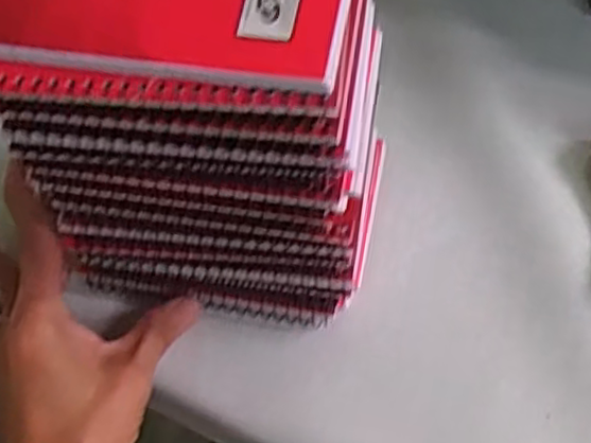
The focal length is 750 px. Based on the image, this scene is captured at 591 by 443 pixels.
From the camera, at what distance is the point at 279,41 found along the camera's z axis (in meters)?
0.26

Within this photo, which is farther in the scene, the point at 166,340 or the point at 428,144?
the point at 428,144

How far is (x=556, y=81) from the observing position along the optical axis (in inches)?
16.30

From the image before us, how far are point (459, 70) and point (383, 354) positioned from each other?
0.17 meters

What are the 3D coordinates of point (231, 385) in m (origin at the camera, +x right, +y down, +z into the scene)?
(-0.029, 0.076, 0.345)

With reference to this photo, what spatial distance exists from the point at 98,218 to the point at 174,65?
9.4 cm

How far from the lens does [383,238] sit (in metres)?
0.38

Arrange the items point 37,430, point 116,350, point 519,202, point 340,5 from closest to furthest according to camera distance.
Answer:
point 340,5
point 37,430
point 116,350
point 519,202

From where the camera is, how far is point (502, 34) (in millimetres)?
423

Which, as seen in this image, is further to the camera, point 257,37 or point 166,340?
point 166,340

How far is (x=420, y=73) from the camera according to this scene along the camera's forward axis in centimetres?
41.0

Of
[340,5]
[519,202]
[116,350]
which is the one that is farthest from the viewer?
[519,202]

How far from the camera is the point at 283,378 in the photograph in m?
0.35

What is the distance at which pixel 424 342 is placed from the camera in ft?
1.16

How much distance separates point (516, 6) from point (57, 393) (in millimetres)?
320

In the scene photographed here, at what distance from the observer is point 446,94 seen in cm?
40.9

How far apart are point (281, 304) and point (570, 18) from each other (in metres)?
0.24

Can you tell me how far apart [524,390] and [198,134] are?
7.47 inches

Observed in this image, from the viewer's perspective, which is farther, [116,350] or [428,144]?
[428,144]

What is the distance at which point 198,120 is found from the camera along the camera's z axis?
0.27 meters

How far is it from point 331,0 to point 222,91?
50 millimetres

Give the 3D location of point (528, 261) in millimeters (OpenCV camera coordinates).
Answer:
(117, 20, 364)

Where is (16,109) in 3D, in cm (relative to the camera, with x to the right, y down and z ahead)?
(-10.0, -4.0, 28.1)
